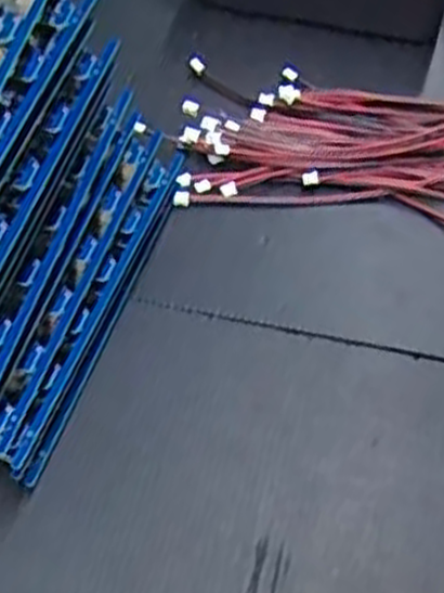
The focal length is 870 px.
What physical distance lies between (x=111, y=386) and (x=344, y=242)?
0.407ft

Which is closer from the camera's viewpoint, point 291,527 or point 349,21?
point 291,527

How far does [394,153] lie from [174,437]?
0.179 metres

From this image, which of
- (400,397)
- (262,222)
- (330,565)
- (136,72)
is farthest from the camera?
(136,72)

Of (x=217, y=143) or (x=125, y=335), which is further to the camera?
(x=217, y=143)

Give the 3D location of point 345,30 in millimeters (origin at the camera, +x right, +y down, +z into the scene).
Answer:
(66, -138, 471)

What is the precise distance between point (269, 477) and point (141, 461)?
1.99 inches

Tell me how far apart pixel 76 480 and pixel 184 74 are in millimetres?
225

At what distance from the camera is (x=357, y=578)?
31.1cm

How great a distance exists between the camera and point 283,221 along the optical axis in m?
0.403

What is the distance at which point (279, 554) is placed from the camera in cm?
31.8

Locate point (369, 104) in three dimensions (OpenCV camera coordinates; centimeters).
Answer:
(7.4, -9.5, 44.2)

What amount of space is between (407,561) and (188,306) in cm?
14.2

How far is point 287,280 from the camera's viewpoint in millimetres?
383

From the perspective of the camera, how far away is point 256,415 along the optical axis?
1.151ft

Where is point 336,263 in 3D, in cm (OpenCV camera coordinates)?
(5.1, -1.4, 38.8)

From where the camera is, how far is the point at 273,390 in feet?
1.174

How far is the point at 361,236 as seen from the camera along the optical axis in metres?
0.396

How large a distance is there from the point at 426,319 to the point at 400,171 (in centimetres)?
8.2

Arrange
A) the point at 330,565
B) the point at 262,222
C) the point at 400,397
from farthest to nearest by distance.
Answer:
the point at 262,222
the point at 400,397
the point at 330,565

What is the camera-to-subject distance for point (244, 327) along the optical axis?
37.4 cm

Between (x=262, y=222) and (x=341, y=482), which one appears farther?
(x=262, y=222)

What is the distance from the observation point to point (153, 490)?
0.330m
